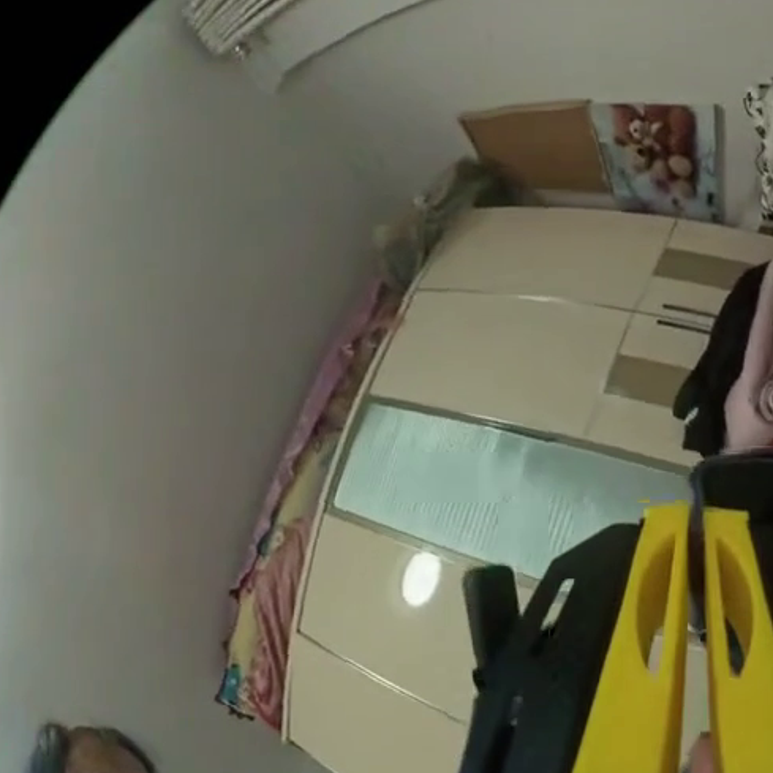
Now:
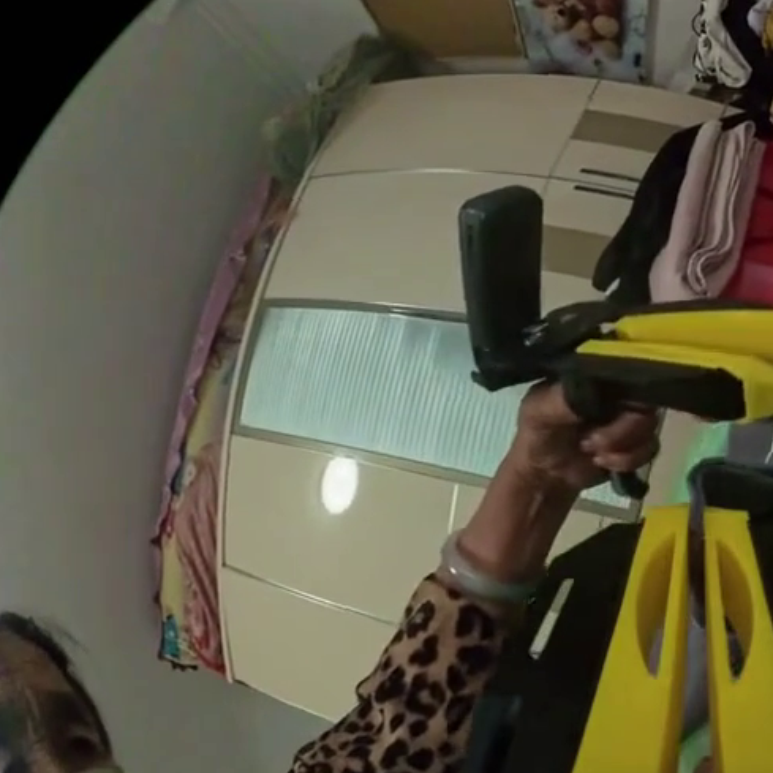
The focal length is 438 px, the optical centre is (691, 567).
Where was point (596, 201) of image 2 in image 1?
[677, 335]
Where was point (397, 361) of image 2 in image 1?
[488, 470]
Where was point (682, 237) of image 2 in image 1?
[754, 368]
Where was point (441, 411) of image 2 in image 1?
[526, 522]
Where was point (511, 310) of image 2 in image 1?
moved
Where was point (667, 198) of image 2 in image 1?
[741, 331]
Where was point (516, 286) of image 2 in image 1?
moved
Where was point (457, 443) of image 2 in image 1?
[538, 552]
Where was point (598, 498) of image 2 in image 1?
hidden
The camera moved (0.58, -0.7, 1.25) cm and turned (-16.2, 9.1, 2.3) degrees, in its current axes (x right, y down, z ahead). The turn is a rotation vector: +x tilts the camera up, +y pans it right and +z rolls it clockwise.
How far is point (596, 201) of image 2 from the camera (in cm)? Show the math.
Same point in image 1: (677, 335)
Lens distortion: too large to triangulate
Estimated depth ≈ 88.9 cm
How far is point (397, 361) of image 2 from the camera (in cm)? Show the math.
Same point in image 1: (488, 470)
Lens distortion: too large to triangulate
Estimated depth ≈ 93.6 cm
